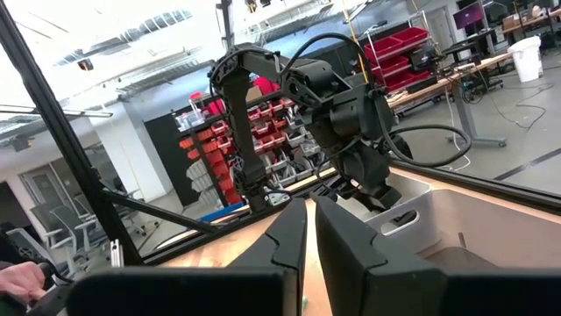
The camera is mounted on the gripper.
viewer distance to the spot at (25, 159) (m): 4.25
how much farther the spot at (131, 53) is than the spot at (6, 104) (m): 0.77
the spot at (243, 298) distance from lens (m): 0.04
